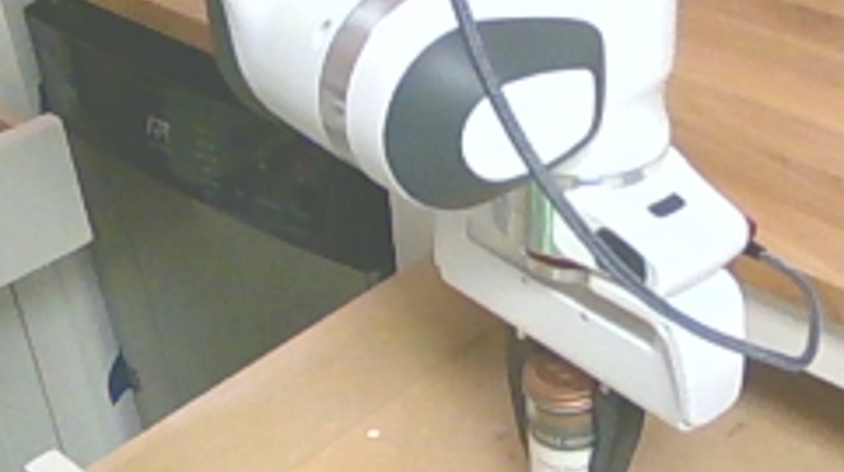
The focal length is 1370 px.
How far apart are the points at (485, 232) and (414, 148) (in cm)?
19.3
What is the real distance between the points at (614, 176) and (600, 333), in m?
0.093
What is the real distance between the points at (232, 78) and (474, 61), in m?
0.152
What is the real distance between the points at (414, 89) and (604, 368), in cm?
21.7
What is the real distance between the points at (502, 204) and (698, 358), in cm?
12.2
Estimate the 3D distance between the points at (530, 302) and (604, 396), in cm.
6.3
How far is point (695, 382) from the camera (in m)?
0.644
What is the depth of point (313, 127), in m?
0.598
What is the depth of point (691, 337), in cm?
63.3
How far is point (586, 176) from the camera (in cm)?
63.6
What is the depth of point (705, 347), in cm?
64.1
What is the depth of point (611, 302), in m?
0.678
